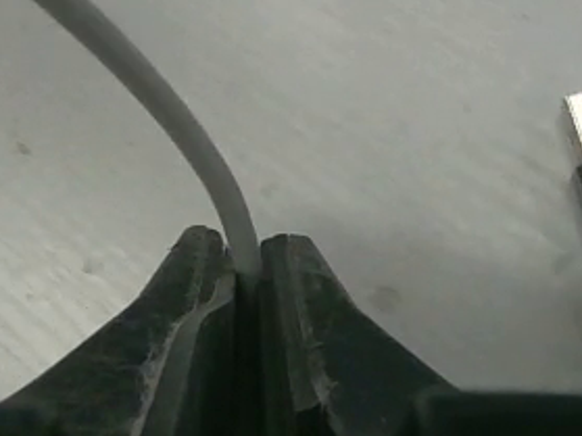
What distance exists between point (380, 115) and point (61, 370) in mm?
99

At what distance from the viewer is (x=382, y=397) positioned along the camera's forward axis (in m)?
0.082

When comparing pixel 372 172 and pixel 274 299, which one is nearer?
pixel 274 299

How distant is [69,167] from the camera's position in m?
0.185

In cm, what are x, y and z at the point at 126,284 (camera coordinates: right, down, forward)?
(-3.3, 1.3, 18.1)

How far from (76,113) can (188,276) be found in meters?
0.080

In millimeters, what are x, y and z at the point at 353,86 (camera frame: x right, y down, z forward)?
(12, -26, 175)

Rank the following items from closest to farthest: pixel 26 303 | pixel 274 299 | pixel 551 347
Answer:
pixel 274 299, pixel 551 347, pixel 26 303

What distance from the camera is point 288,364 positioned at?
9.2 cm

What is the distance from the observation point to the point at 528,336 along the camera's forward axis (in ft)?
0.540

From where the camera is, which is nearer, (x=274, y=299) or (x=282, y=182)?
(x=274, y=299)

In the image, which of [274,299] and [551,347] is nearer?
[274,299]

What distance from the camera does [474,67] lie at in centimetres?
17.0

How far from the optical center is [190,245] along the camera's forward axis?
0.132 m

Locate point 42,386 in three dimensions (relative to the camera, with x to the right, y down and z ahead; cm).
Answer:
(-2.3, 1.5, 8.4)

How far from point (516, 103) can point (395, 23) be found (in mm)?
28

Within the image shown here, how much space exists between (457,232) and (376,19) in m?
0.044

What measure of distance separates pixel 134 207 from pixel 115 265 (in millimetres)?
12

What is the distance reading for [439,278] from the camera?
0.169 meters

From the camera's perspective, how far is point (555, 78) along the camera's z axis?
16.7 centimetres

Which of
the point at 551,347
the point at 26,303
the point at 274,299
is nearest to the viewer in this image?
the point at 274,299

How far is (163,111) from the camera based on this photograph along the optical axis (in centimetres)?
17.6
